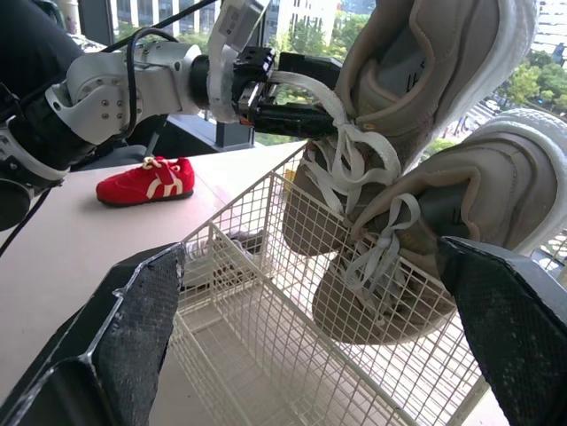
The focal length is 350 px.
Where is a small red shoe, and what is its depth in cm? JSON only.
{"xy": [146, 177], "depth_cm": 58.5}
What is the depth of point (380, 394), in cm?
20.2
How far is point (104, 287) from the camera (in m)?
0.07
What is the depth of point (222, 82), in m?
0.28
